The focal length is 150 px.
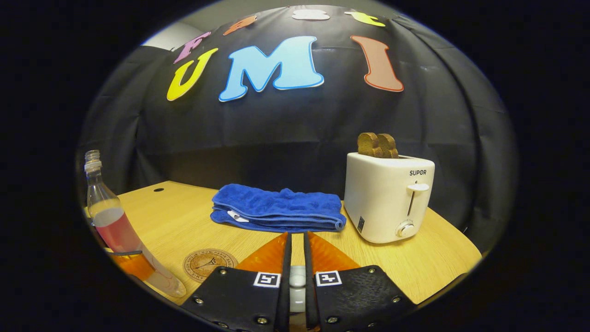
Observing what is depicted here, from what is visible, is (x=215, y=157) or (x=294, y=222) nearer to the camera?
(x=294, y=222)

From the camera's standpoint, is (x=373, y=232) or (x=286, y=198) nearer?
(x=373, y=232)

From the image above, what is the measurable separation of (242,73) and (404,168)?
557 mm

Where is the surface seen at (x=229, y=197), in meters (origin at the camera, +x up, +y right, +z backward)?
(-0.085, -0.182, -0.369)

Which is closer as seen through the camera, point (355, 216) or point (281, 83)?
point (355, 216)

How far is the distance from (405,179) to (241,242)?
0.291 metres

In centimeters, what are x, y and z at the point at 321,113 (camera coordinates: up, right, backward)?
(18.0, 7.4, -38.1)

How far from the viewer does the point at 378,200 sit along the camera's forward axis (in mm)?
189

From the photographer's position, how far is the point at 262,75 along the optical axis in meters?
0.377

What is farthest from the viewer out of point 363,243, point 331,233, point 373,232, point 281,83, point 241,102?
point 241,102

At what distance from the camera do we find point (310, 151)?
1.348 ft

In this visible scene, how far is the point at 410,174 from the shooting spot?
160 mm

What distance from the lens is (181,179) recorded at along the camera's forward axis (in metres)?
0.521

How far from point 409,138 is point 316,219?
398 mm

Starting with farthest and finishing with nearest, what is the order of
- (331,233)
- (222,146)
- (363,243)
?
1. (222,146)
2. (331,233)
3. (363,243)

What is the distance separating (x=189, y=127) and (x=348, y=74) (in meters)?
0.613

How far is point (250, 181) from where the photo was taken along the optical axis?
45.9cm

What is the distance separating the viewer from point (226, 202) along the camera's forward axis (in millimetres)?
325

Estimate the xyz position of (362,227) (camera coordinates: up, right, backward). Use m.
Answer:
(-0.116, 0.119, -0.227)

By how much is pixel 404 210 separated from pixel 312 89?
1.331 ft

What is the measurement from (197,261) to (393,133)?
1.897ft

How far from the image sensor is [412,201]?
0.546ft

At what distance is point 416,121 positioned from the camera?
1.101 ft
